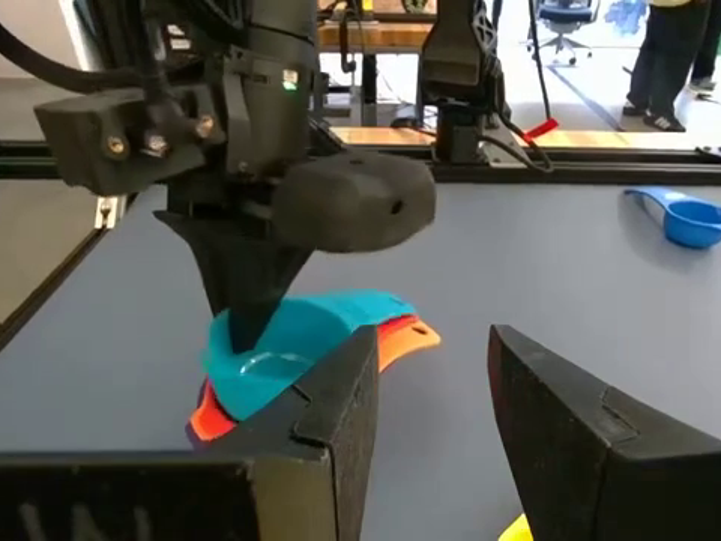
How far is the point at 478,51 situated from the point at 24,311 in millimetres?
451

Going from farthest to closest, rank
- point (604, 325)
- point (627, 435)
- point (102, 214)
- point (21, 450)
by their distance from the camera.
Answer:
point (102, 214), point (604, 325), point (21, 450), point (627, 435)

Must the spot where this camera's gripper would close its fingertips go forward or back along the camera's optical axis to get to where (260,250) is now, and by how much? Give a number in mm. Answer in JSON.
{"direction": "forward", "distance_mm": 121}

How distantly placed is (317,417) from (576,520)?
40 millimetres

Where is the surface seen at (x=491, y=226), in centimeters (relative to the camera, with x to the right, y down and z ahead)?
(12.8, -4.3, 47.2)

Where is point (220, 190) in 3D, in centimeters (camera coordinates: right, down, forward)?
(-6.0, -3.5, 21.8)

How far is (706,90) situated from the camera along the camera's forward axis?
321.8 cm

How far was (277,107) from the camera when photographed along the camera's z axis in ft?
0.687

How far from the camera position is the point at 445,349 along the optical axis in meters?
0.338

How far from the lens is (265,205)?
0.716ft

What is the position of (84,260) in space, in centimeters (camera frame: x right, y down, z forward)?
(-23.9, -0.8, 44.8)

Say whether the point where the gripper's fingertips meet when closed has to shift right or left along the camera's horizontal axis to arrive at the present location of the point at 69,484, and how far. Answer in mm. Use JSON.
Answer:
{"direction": "left", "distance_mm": 40}

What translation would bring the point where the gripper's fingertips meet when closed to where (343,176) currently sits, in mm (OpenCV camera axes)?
(-25, -51, 63)

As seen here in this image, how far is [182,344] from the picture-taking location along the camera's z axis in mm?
355

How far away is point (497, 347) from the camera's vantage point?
0.098m

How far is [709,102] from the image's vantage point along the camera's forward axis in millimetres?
3076

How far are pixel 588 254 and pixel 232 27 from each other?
352 millimetres

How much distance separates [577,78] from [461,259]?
11.495ft

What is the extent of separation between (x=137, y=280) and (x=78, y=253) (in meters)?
0.078

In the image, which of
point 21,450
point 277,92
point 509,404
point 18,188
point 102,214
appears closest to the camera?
point 509,404

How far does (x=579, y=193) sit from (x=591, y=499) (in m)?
0.516

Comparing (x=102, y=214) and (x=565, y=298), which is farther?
(x=102, y=214)

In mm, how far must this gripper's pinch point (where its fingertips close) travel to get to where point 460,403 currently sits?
207

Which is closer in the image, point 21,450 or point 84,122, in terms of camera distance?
point 84,122

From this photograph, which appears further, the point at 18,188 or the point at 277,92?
the point at 18,188

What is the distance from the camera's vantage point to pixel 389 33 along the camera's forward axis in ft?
4.624

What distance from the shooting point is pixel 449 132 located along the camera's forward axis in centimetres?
54.7
